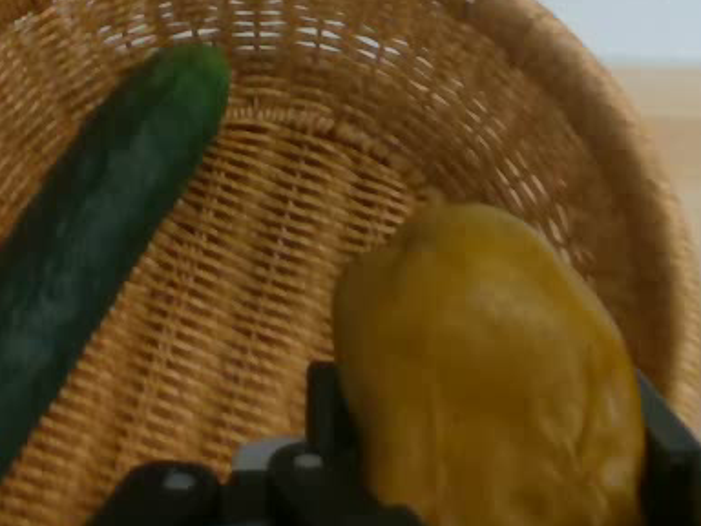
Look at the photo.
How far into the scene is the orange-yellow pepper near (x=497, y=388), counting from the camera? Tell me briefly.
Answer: Estimated at 145 mm.
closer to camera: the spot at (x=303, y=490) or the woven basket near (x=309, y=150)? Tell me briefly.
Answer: The spot at (x=303, y=490), it seems.
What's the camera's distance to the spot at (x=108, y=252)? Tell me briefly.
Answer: It's roughly 334 mm from the lens.
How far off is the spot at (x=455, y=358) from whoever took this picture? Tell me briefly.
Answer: The spot at (x=455, y=358) sits about 146 mm away.
